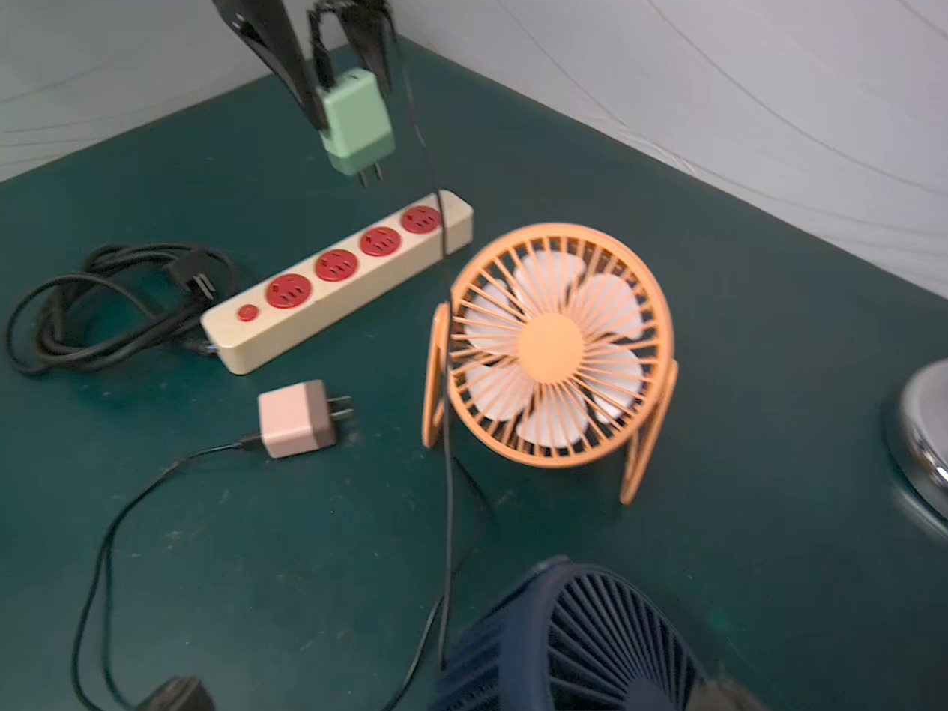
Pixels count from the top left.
<question>From the camera's viewpoint, would 'go right of the green plug' be a good hint for finding the blue fan located at (572, 674)?</question>
<answer>yes</answer>
<question>If you scatter-plot the objects' pixel coordinates on matplotlib's default y-up axes without inverting them, which of the blue fan located at (572, 674) or the orange fan located at (553, 341) is plotted lower?</question>
<answer>the orange fan</answer>
<question>Suppose the blue fan located at (572, 674) and the orange fan located at (553, 341) were aligned directly in front of the lens, one behind the other. Which would be hidden, the blue fan located at (572, 674) or the orange fan located at (553, 341)?</question>
<answer>the orange fan</answer>
<question>If someone said the power strip is nearer the camera than the blue fan located at (572, 674), would they be right or wrong?</question>
<answer>wrong</answer>
<question>If the image is given a quarter turn counterclockwise, would the blue fan located at (572, 674) end up below or above the power strip?</question>
<answer>above</answer>
<question>To move the view from the power strip over to the orange fan located at (553, 341), should the frame pan left or right?</question>
<answer>right</answer>
